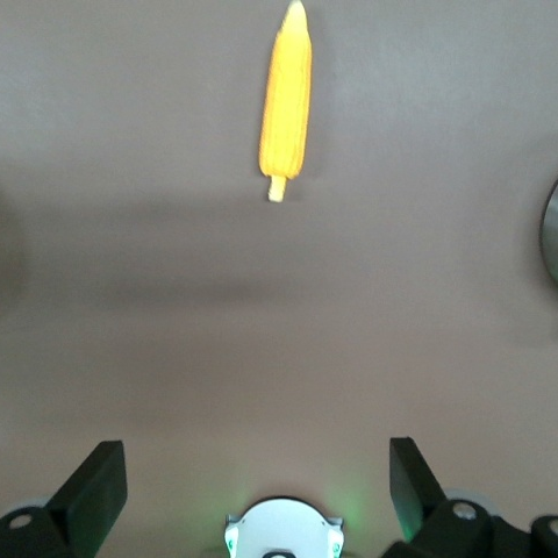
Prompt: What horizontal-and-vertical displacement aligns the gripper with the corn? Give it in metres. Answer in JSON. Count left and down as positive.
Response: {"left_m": -0.015, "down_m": -0.234}

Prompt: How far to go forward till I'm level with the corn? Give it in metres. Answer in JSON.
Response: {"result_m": 0.334}

